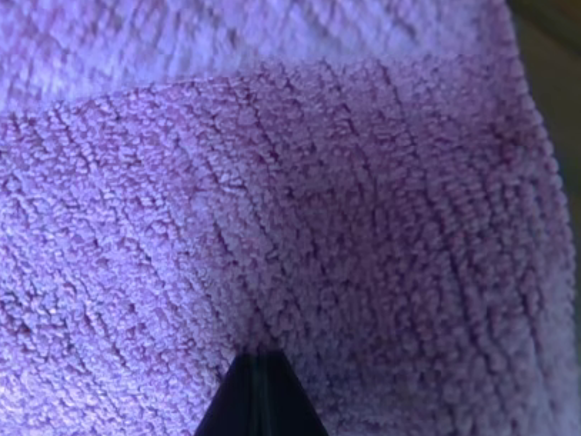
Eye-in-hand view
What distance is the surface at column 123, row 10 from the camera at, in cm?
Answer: roughly 7.5 cm
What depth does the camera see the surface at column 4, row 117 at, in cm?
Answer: roughly 7.9 cm
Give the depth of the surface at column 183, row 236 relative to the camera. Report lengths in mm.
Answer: roughly 85 mm
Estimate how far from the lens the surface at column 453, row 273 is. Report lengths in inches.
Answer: roughly 3.5 in
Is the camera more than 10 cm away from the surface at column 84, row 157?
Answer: no
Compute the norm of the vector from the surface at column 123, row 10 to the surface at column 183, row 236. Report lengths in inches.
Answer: roughly 1.6 in
